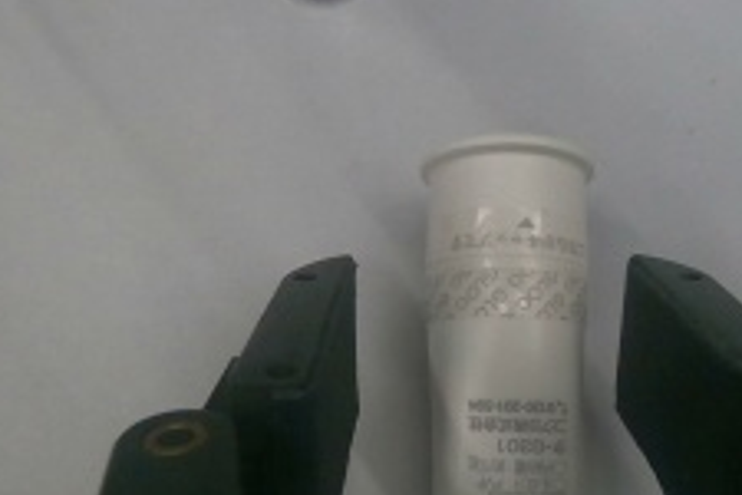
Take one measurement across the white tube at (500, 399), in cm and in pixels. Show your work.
True span ≈ 1.9 cm
Edge pixels: (433, 399), (578, 399)
Apparent span = 578 - 433 = 145 px
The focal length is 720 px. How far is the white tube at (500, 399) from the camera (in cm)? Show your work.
Depth = focal length * true span / apparent span = 720 * 1.9 / 145 = 9.4 cm
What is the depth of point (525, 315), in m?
0.096
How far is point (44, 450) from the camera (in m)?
0.111
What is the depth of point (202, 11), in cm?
13.2
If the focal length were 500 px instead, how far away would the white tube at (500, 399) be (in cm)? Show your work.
Depth = focal length * true span / apparent span = 500 * 1.9 / 145 = 6.6 cm
